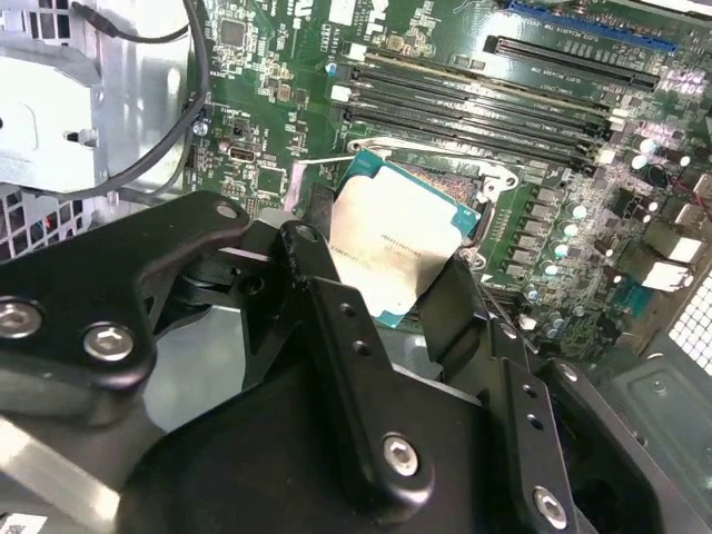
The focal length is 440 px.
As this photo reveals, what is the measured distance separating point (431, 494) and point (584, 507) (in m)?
0.054

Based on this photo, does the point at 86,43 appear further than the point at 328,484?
Yes

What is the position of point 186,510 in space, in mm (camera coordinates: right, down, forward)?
(-20, 29, 51)

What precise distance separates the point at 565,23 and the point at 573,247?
0.133m

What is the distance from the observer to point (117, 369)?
0.192ft

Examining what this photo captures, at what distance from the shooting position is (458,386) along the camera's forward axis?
0.112 m

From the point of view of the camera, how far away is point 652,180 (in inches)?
10.17

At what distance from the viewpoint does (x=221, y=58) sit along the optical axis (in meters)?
0.233

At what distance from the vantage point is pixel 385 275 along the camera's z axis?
0.489 feet

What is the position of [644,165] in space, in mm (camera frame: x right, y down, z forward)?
(172, -59, 258)

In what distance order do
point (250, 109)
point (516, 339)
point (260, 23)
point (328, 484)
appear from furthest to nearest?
1. point (250, 109)
2. point (260, 23)
3. point (516, 339)
4. point (328, 484)

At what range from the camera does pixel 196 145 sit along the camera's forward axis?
0.254m

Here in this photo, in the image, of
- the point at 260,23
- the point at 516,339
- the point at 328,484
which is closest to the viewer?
the point at 328,484

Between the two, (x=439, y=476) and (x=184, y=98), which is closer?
(x=439, y=476)

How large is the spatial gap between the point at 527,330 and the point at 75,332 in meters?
0.297

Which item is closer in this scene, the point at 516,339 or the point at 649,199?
the point at 516,339

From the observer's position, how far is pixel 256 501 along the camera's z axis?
0.183 ft

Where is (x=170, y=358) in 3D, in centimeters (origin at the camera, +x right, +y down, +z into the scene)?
(-10.2, 5.2, 24.4)

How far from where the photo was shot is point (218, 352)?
0.848 feet

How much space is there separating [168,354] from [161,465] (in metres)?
0.209

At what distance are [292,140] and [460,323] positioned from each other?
0.166 m

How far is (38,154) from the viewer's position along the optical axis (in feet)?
0.566

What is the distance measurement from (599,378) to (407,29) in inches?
9.89
